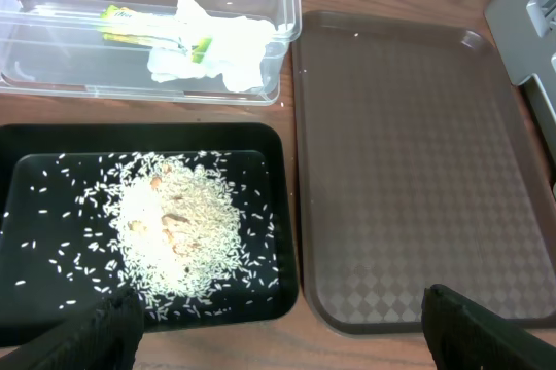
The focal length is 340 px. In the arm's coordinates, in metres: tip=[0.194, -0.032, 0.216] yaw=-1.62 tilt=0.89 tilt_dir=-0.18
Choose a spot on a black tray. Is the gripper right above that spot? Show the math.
Black tray: at (16, 150)
Spot straight below the gripper: (236, 324)
Offset right in the image: about -0.221 m
Offset up in the image: about 0.150 m
Image right, in the arm's axes = (cos(yaw), sin(yaw)) = (cos(-1.62), sin(-1.62)) = (-0.049, -0.999)
Image up, in the arm's axes = (-sin(yaw), cos(yaw)) = (0.999, -0.049)
Move = offset right * image right + offset up * image up = -0.221 * (-0.049, -0.999) + 0.150 * (0.999, -0.049) = (0.161, 0.213) m
New position = tip + move = (0.194, -0.032) + (0.161, 0.213) = (0.355, 0.181) m
Distance to move = sqrt(0.161^2 + 0.213^2) = 0.267 m
Lined up (within 0.02 m)? 0.267 >= 0.02, so no
